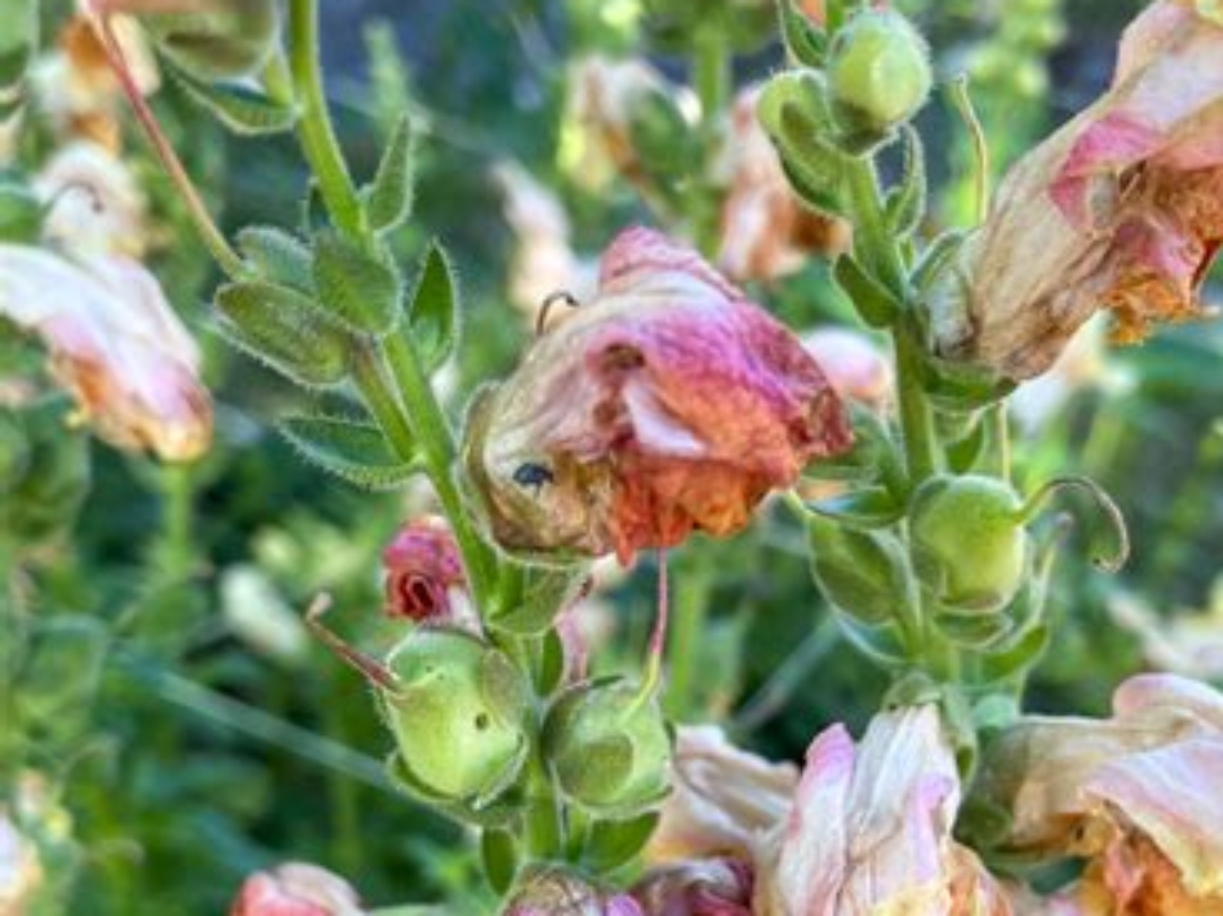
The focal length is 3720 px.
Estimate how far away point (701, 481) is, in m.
0.22
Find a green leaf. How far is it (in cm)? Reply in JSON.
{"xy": [348, 451], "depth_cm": 23.6}
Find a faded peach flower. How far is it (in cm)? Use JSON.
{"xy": [1144, 174], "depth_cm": 23.8}
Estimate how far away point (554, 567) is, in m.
0.23
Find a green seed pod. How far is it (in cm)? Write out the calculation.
Position in the image: (454, 714)
Edge pixels: (424, 627), (484, 797)
Apparent size = √((484 − 424)² + (797 − 627)²) = 180 px
Actual size ≈ 1.1 cm
Depth = focal length × actual size ÷ apparent size = 3720 × 1.1 ÷ 180 = 22.7 cm
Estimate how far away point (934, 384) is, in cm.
24.2
